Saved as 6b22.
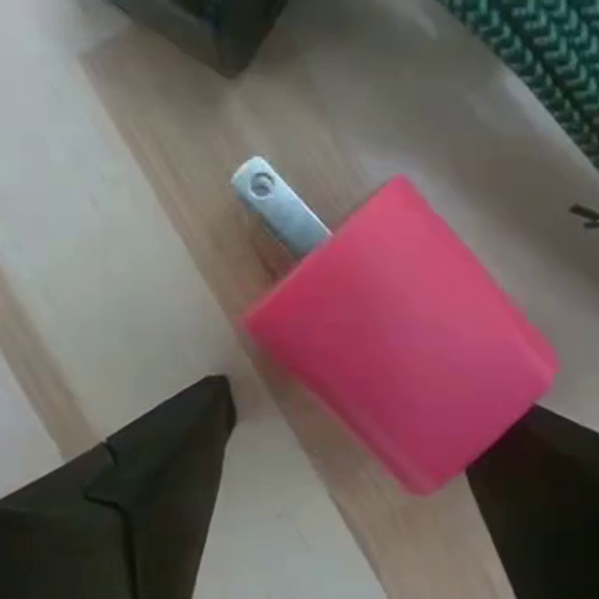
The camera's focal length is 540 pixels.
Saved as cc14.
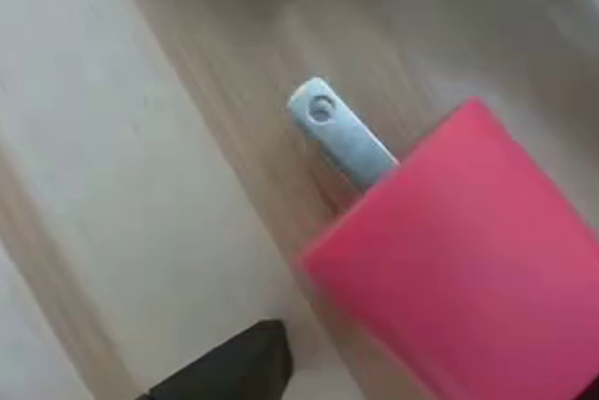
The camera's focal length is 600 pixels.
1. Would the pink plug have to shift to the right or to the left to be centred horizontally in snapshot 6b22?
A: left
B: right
A
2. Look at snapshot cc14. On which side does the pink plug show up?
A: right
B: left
A
